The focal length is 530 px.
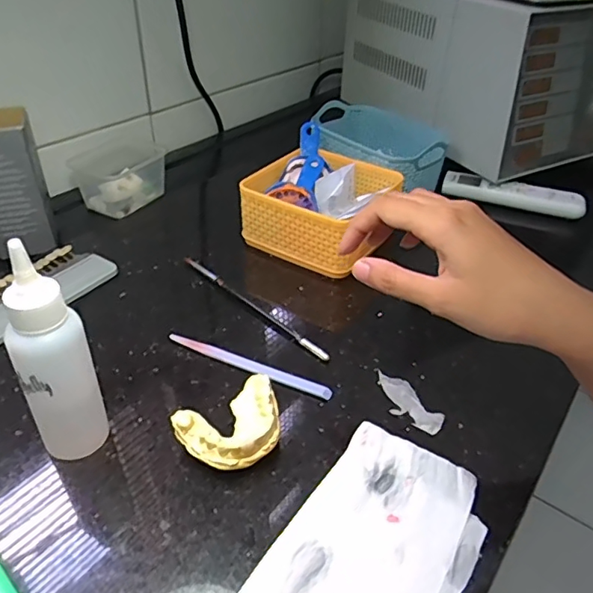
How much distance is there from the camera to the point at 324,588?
0.920ft

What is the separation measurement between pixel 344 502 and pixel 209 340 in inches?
6.94

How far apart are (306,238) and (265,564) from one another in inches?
11.47

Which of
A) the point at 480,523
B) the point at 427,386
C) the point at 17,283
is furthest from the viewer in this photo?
the point at 427,386

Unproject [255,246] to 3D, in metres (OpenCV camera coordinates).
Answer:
(-0.042, -0.051, 0.544)

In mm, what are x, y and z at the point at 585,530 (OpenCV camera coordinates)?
(612, 495, 1098)

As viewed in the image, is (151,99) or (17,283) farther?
(151,99)

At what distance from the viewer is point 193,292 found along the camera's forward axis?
482 millimetres

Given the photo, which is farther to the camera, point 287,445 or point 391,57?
point 391,57

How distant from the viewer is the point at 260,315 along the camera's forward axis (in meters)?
0.458

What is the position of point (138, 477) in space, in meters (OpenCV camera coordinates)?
(-0.098, 0.113, 0.335)

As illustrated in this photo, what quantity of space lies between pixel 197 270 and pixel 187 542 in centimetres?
26.6

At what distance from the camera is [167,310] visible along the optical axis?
0.464 meters

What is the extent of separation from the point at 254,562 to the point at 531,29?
60.3cm

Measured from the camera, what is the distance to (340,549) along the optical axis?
0.975 ft

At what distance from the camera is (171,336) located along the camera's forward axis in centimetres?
43.4

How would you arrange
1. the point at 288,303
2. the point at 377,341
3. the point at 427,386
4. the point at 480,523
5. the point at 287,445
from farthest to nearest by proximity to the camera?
the point at 288,303, the point at 377,341, the point at 427,386, the point at 287,445, the point at 480,523

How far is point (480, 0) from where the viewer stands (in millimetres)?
603

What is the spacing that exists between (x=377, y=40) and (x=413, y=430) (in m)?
0.632

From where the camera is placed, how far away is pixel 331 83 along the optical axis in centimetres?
95.0

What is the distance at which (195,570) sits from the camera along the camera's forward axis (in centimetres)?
29.1

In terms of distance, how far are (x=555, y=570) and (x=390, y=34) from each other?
3.498ft

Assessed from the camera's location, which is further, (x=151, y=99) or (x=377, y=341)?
(x=151, y=99)
